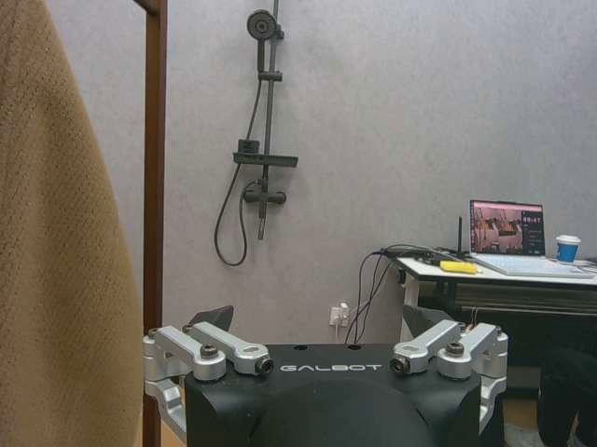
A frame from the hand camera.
sensor-to-spot at pixel (93, 284) distance - 0.32 m
the spot at pixel (380, 257) distance to camera - 1.72 m
real distance the spot at pixel (496, 91) to the spot at pixel (93, 284) - 1.87 m
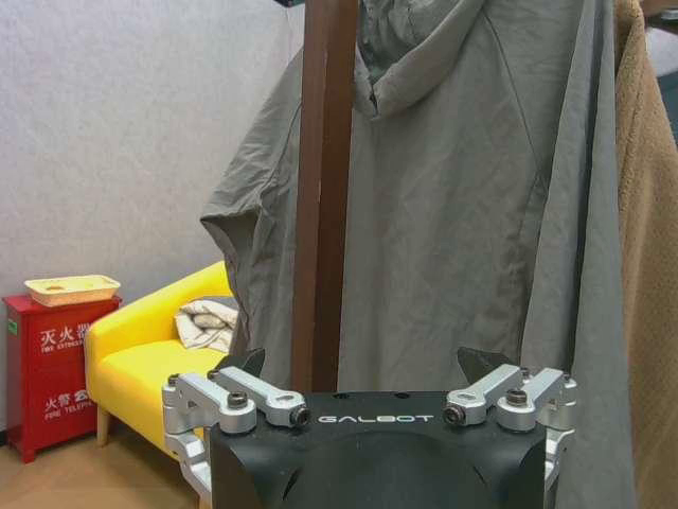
sensor-to-spot at pixel (413, 358) distance - 0.39 m
the spot at pixel (571, 250) distance to camera - 0.28 m
real distance the spot at pixel (413, 358) to the spot at pixel (340, 235) - 0.14 m
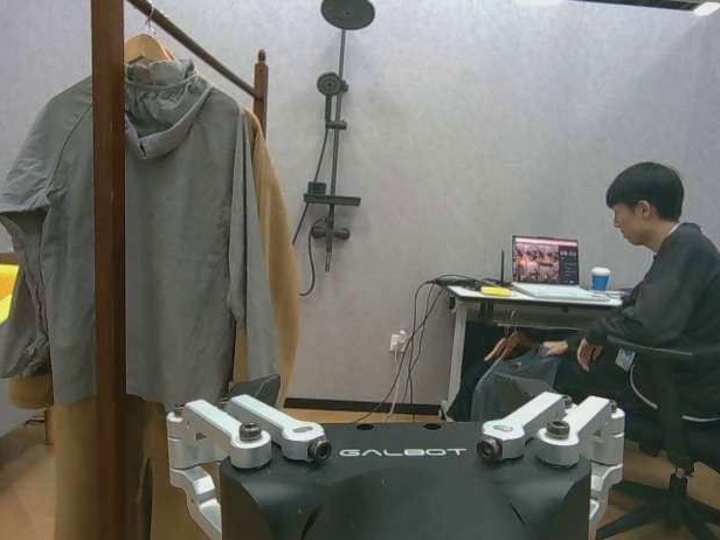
sensor-to-spot at pixel (213, 350) distance - 0.90 m
the spot at pixel (468, 71) distance to camera - 2.30 m
real distance the spot at pixel (208, 151) to the spot at pixel (440, 102) - 1.71 m
